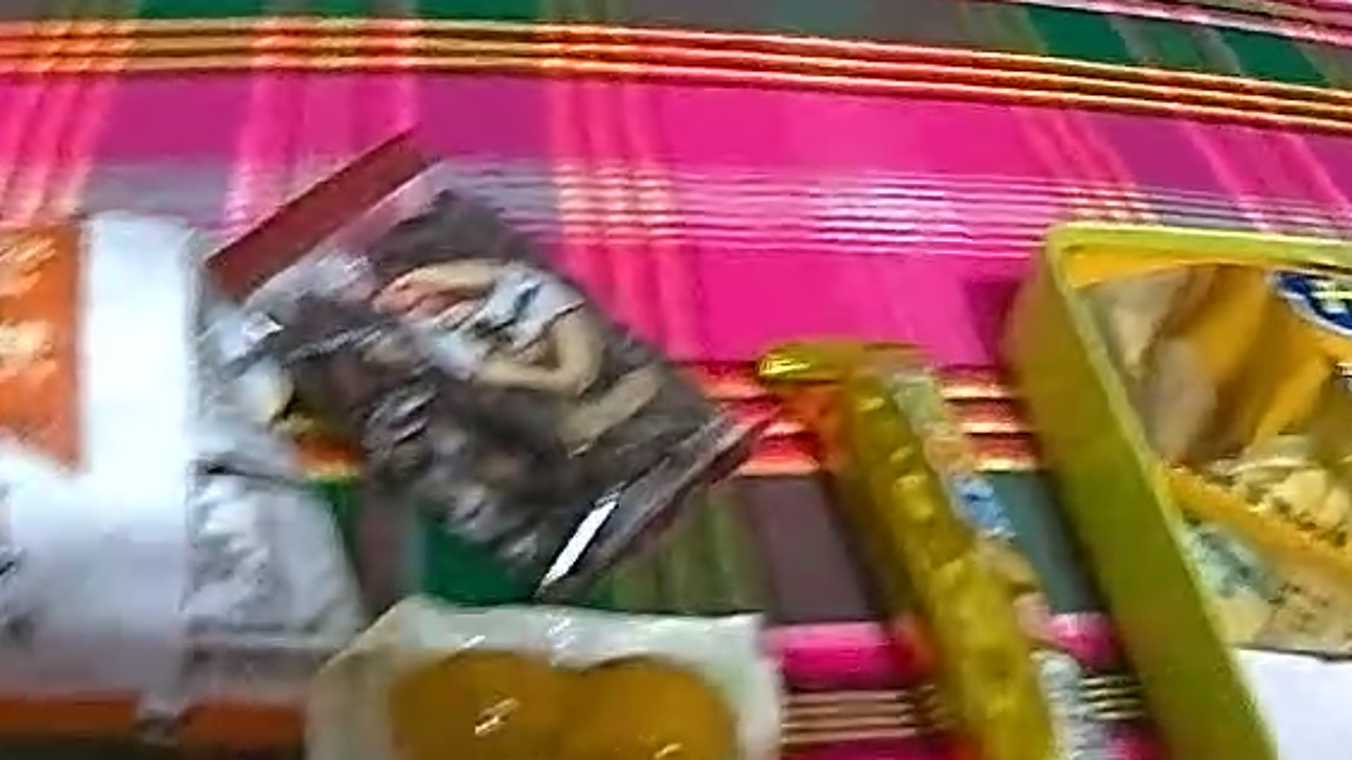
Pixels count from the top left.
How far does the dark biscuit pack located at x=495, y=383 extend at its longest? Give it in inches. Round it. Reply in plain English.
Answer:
I'd guess 3 inches.
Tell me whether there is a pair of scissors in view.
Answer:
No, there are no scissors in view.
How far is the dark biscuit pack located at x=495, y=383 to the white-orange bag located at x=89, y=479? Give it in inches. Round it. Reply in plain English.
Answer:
Straight line: 3 inches.
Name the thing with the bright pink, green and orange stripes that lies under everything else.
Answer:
A striped cloth
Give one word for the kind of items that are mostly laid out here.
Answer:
Packages
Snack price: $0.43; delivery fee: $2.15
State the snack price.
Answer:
The snack price is $0.43.
